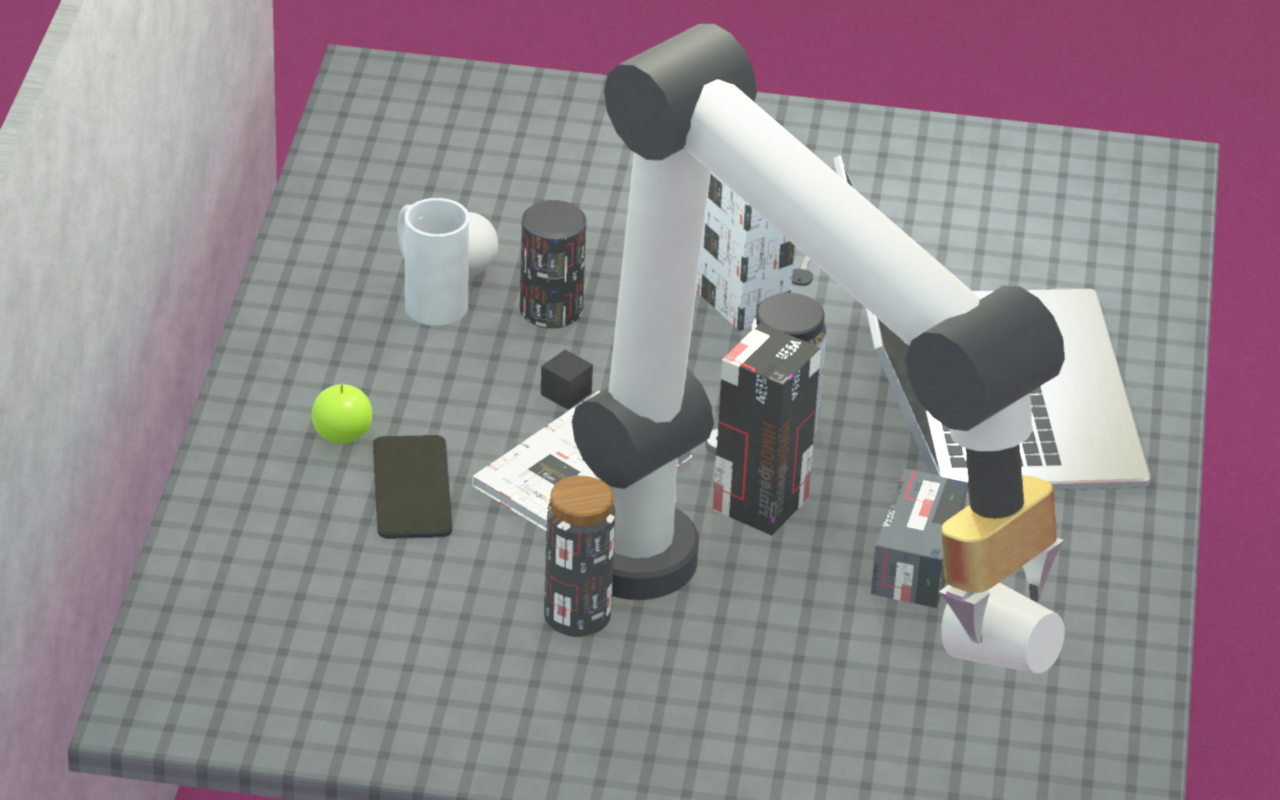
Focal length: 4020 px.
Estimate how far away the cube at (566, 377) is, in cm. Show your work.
True size ≈ 5.2 cm
Edges: (554, 402), (578, 356)
Apparent size = sqrt((578 - 554)^2 + (402 - 356)^2) = 52 px
Depth = focal length * true size / apparent size = 4020 * 5.2 / 52 = 402.0 cm
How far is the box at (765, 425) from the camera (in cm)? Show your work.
True size ≈ 20.3 cm
Edges: (757, 529), (773, 329)
Apparent size = sqrt((773 - 757)^2 + (529 - 329)^2) = 201 px
Depth = focal length * true size / apparent size = 4020 * 20.3 / 201 = 406.0 cm
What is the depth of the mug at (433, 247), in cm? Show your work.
True size ≈ 13.1 cm
Edges: (433, 198), (433, 325)
Apparent size = 325 - 198 = 127 px
Depth = focal length * true size / apparent size = 4020 * 13.1 / 127 = 414.7 cm
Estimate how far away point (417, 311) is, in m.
4.144
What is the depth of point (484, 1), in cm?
581.6
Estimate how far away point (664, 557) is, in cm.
382.3
